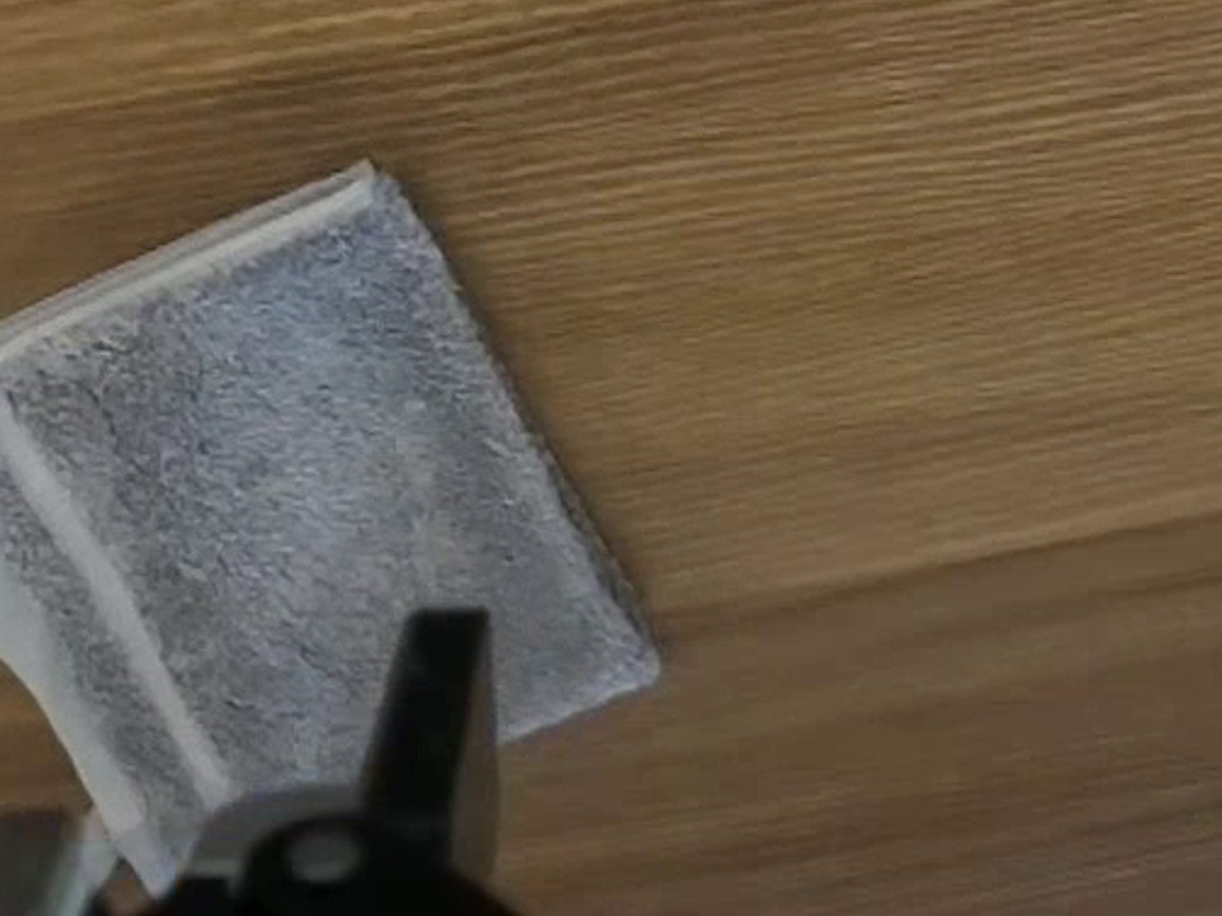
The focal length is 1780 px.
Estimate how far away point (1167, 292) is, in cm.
48.4
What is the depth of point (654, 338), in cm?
48.8
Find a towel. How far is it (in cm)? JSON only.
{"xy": [246, 475], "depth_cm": 47.9}
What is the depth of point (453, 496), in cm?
48.6
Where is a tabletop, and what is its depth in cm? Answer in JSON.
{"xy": [1191, 202], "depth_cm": 47.4}
